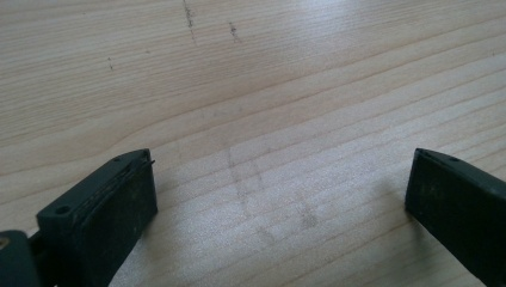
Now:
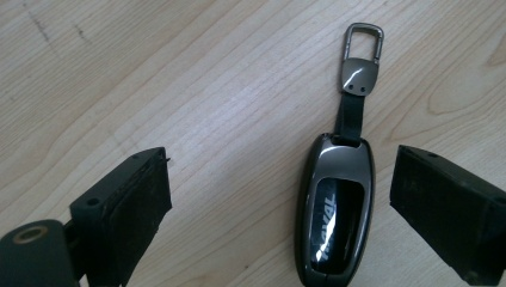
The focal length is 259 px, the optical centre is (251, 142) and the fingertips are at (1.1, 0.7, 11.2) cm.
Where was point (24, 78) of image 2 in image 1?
[141, 51]
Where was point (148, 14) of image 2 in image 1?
[322, 35]
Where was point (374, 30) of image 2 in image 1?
out of view
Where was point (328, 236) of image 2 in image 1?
out of view
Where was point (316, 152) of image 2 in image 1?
out of view
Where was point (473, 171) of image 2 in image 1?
out of view
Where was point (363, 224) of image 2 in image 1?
out of view
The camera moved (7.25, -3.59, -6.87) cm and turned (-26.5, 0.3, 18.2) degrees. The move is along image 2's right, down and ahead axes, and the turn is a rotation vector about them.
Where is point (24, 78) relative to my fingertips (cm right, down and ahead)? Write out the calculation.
Match in image 1: (141, 51)
Lens distortion: small
Without the rotation = (141, 51) rotated by (26.5, -0.3, -18.2) degrees = (54, -62)
Disparity in y = -62 - 78 = -140 px
Pixels from centre = -62 - 142 = -204 px
Depth = (focal length × move down - pixels from centre × move ahead) / disparity = (259 × (-3.59) - (-204) × (-6.87)) / (-140) = (-929.81 - 1401.48) / (-140) = -2331.29 / (-140) = 16.7 cm
Right of the camera ≈ -14.8 cm
Down from the camera ≈ -4.2 cm
From the fingertips = (right, down, depth) - fingertips = (-14.8, -4.2, 16.7) - (1.1, 0.7, 11.2) = (-15.9, -4.9, 5.5) cm
Would the fingertips close on that exact spot? no
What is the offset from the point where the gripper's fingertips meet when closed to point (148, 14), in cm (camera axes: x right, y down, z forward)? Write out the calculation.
Match in image 1: (322, 35)
Lens distortion: small
Without the rotation = (322, 35) rotated by (26.5, -0.3, -18.2) degrees = (273, -182)
Disparity in y = -182 - 14 = -196 px
Pixels from centre = -182 - 142 = -324 px
Depth = (focal length × move down - pixels from centre × move ahead) / disparity = (259 × (-3.59) - (-324) × (-6.87)) / (-196) = (-929.81 - 2225.88) / (-196) = -3155.69 / (-196) = 16.1 cm
Right of the camera = (x - centre x) × depth / focal length = (148 - 251) × 16.1 / 259 = -6.4 cm
Down from the camera = (y - centre y) × depth / focal length = (14 - 142) × 16.1 / 259 = -8.0 cm
From the fingertips = (right, down, depth) - fingertips = (-6.4, -8.0, 16.1) - (1.1, 0.7, 11.2) = (-7.5, -8.7, 4.9) cm
Would the fingertips close on that exact spot? no
